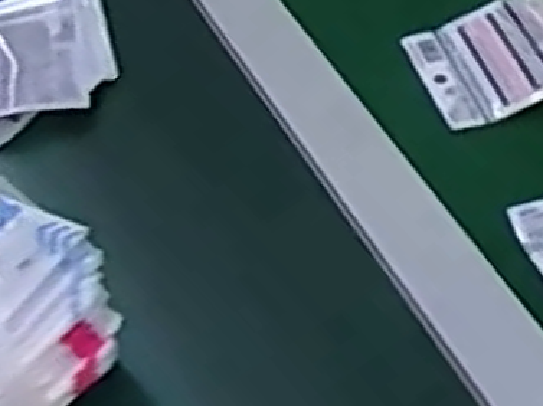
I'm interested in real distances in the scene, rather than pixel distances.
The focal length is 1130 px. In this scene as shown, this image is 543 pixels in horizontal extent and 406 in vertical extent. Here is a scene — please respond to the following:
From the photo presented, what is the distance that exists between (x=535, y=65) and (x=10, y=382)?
38.1 cm

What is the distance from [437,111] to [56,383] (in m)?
0.307

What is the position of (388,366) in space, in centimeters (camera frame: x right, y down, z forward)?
(7.9, 11.0, 75.9)

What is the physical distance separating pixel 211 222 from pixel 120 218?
5.9cm

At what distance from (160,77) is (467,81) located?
0.659 ft

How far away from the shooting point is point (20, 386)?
0.550 metres

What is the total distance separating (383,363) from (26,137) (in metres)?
0.277

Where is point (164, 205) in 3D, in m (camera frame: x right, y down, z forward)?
(-0.069, 0.001, 0.735)

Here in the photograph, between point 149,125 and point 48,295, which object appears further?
point 149,125

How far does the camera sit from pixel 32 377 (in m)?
0.551

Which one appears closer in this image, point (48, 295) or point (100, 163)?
point (48, 295)

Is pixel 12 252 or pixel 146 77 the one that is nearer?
pixel 12 252

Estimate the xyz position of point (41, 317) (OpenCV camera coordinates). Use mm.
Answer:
(-110, 55, 552)

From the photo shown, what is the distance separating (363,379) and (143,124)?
22.4 centimetres

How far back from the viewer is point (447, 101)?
0.727 metres

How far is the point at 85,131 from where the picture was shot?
73.9 cm

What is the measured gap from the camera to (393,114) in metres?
0.726

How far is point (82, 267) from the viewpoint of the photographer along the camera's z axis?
1.827ft

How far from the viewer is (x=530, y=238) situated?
0.636 meters

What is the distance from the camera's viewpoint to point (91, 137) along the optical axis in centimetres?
73.8

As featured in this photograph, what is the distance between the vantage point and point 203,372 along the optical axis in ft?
2.478
